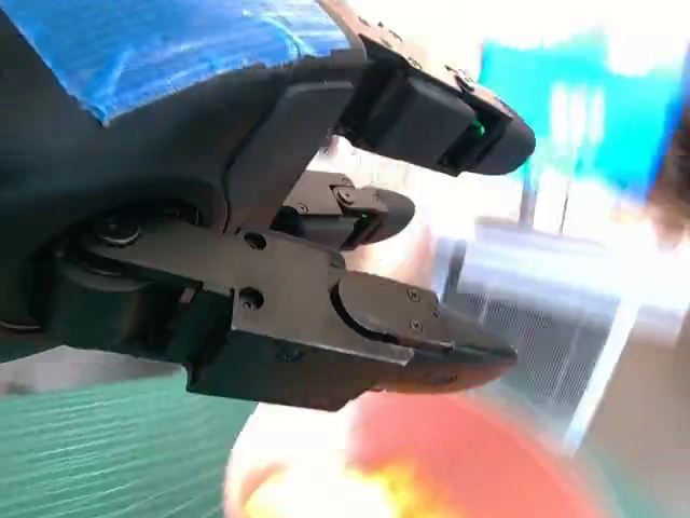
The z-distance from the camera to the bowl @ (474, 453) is 312 millimeters.
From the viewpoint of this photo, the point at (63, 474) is 299 millimeters away.
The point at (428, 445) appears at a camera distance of 325 millimeters.
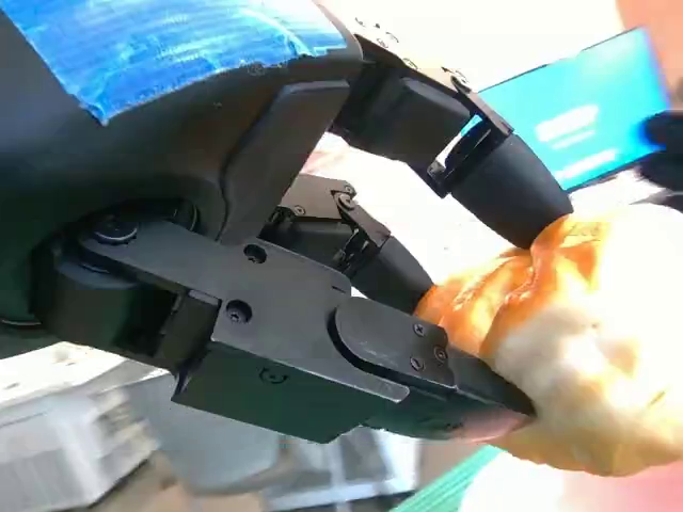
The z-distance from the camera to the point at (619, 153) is 1036 millimeters.
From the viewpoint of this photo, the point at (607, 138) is 1038 millimeters away.
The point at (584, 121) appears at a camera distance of 1043 millimeters.
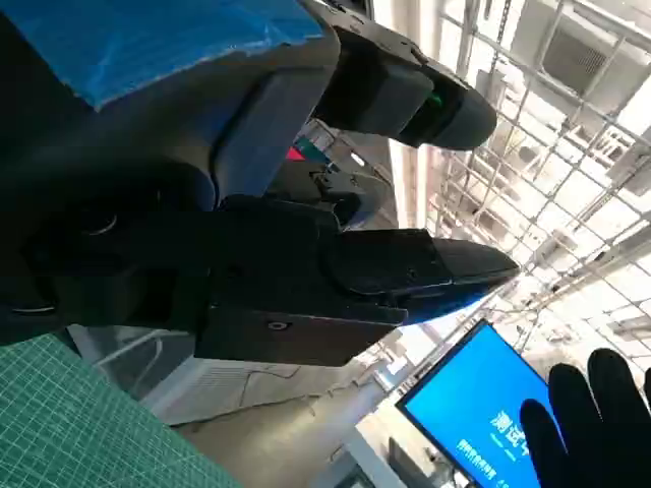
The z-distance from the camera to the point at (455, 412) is 1071 millimeters.
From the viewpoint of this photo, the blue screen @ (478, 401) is 1069 millimeters away.
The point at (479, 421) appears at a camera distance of 1057 millimeters.
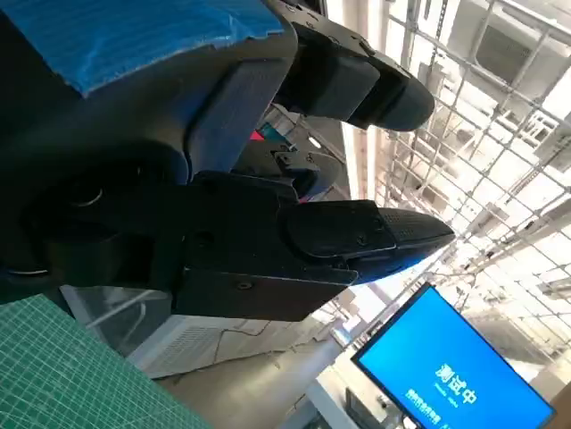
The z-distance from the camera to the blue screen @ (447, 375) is 1043 millimeters.
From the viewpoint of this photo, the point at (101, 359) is 392 millimeters away.
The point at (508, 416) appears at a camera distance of 1003 millimeters.
